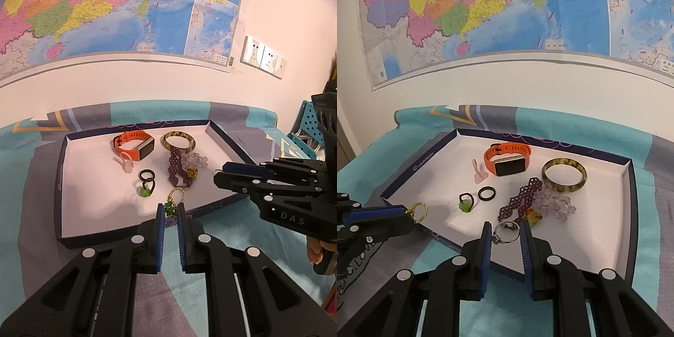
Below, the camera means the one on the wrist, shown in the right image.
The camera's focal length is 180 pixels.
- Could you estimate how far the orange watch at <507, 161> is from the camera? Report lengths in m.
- 0.234 meters
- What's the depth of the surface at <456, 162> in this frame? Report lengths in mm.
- 288 millimeters
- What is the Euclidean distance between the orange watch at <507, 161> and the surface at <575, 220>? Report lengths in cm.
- 11.2 centimeters
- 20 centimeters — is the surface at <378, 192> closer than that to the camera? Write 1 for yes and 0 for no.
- 0
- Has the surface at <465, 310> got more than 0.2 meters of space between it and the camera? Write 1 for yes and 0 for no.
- 0
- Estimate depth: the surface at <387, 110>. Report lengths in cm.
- 56.6 centimeters
